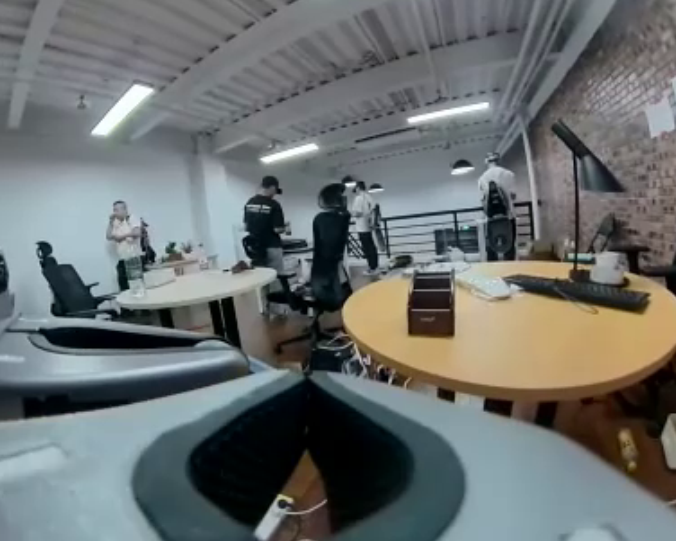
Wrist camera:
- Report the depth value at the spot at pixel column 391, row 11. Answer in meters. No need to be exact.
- 2.0 meters
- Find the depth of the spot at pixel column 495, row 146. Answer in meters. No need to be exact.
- 4.7 meters
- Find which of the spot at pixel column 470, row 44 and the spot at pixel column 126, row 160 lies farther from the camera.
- The spot at pixel column 126, row 160
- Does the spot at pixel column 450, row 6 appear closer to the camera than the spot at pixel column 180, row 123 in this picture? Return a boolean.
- True
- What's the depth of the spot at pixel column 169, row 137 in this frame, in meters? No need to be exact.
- 3.8 meters
